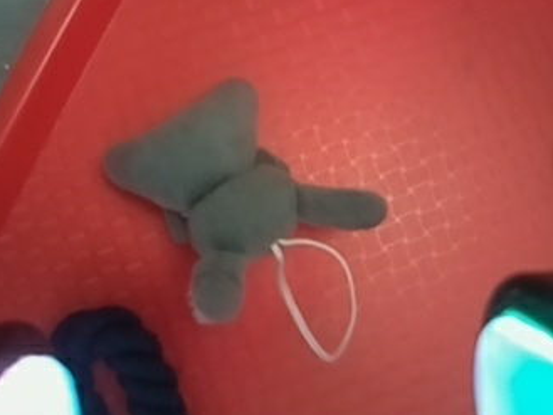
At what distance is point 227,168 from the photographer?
0.16m

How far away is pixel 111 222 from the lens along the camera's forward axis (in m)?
0.19

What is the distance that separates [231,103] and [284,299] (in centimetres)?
6.9

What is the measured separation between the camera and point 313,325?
19.2 cm

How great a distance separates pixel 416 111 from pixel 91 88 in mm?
115

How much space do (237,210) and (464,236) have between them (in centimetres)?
8.8

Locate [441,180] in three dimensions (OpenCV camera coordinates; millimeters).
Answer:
(58, -9, 196)

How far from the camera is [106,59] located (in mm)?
191

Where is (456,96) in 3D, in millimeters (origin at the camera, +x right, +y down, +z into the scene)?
(65, -40, 197)

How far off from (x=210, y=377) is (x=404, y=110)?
0.11 metres

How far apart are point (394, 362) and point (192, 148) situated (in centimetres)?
10.0

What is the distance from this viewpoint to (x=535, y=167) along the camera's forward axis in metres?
0.20

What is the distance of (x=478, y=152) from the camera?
0.20 meters

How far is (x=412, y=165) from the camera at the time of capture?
0.641 feet

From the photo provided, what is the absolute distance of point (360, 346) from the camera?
19.3cm

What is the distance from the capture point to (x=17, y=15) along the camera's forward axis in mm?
203

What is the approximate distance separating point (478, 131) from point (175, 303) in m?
0.12

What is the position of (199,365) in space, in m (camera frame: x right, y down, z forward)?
(-0.026, 0.053, 0.190)
